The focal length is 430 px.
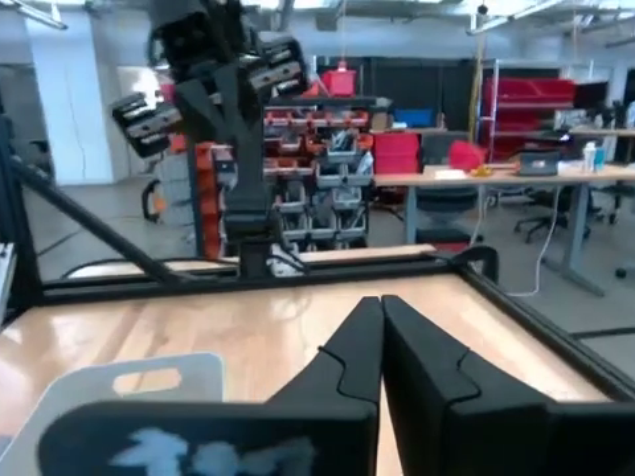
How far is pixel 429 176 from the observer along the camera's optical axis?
8.027 ft

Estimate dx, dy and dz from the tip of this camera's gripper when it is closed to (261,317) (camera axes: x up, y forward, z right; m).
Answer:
(-0.096, 0.511, -0.096)

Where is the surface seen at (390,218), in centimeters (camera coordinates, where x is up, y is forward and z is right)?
(17.3, 385.5, 66.9)

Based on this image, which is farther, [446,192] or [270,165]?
[446,192]

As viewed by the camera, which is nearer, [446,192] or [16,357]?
[16,357]

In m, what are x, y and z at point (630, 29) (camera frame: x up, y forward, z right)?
(2.237, 4.397, 3.358)

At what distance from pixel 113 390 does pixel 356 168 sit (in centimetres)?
198.6

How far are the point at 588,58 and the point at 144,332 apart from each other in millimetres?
5417

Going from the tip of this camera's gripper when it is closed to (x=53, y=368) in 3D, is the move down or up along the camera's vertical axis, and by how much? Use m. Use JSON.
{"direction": "down", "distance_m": 0.133}

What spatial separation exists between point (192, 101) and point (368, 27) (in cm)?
453.1

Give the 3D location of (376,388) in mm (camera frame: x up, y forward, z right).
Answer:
(-22, 61, 9)

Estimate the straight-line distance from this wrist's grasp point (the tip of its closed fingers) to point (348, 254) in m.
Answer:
0.74

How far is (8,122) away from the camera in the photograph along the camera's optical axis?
617mm

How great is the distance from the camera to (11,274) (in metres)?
0.63

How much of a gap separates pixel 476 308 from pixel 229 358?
1.186ft

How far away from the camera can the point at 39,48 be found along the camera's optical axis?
4.65 metres

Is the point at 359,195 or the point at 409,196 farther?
the point at 409,196

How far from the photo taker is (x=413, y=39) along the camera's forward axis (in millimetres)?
4396

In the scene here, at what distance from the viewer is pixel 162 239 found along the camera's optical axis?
10.779ft

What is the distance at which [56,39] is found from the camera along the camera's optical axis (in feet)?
15.27

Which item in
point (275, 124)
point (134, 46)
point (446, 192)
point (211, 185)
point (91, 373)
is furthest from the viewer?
point (134, 46)

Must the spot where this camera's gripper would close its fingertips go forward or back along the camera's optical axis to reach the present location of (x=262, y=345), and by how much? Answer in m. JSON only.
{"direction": "forward", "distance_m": 0.437}

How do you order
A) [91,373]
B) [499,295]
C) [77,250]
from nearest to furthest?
[91,373] < [499,295] < [77,250]

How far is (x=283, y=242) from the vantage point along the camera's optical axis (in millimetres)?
831

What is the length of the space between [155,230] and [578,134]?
12.162 ft

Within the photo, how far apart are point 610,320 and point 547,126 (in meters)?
2.49

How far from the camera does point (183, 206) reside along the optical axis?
8.551 ft
